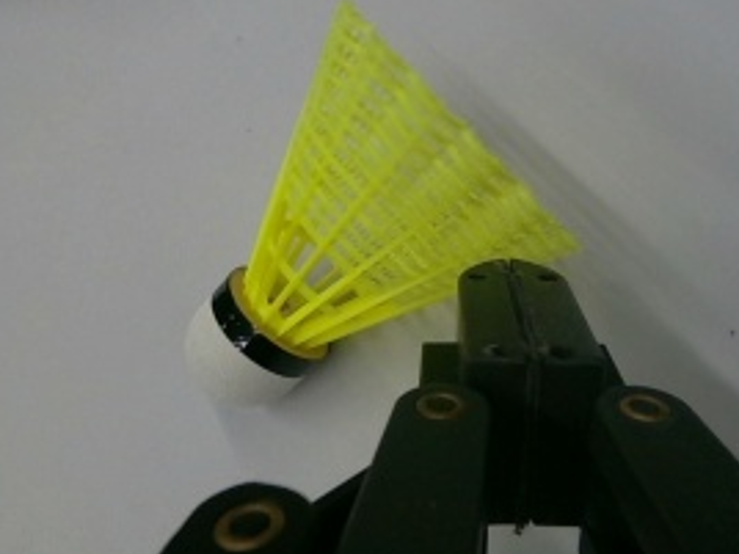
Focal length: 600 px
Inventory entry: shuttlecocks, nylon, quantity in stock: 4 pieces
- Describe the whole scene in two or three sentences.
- A shuttlecock with a yellow mesh skirt and a white rounded base lies on its side on a plain, pale surface. A dark gripper with its jaws together reaches in from the bottom of the view, close to the skirt.
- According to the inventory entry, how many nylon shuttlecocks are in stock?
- 4 pieces
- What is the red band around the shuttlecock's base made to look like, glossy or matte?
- The band is black, not red.
- Give the depth of point (679,390) relative to the camera. Roughly is fine.
- About 11 cm from the camera.
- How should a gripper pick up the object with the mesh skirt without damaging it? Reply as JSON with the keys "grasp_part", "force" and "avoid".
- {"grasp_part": "rounded base", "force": "gentle", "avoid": "crushing the mesh skirt"}
- Report the depth difference of point (34,34) with respect to the yellow shuttlecock @ (395,243). Roughly is fine.
- I'd say 13 cm.
- From the camera, how far is point (508,119)? Roughly is fine.
- Looks like 15 cm.
